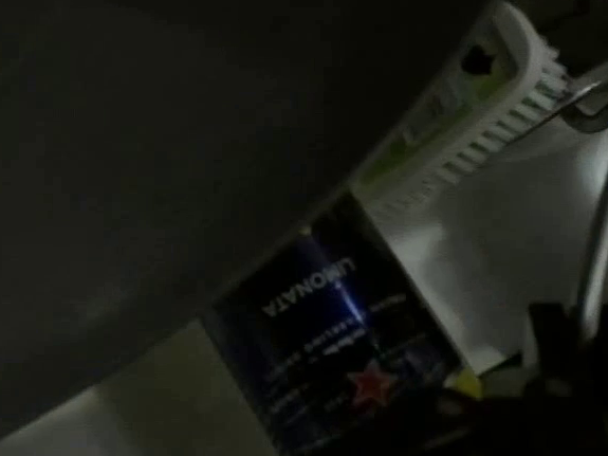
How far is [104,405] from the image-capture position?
26.1cm

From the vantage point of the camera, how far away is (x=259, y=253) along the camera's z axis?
0.137m

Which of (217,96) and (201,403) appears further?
(201,403)

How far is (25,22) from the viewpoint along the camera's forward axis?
12.2cm

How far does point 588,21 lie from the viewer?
1.116 feet

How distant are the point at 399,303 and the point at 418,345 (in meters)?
0.012

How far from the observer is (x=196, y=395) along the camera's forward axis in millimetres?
273

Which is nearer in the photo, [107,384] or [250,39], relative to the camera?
[250,39]

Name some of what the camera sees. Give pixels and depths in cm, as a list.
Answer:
- brush (524, 49): 21.2 cm

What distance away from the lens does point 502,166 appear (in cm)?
43.4

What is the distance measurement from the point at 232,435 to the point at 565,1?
0.777 ft

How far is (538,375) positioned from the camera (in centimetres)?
12.8

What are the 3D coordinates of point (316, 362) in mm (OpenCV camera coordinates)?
(3, 33, 192)

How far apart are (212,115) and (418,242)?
26.7cm

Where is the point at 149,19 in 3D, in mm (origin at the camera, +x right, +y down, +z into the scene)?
(-22, -30, 121)

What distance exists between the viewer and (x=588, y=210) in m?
0.484

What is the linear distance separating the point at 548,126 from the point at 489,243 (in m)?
0.070
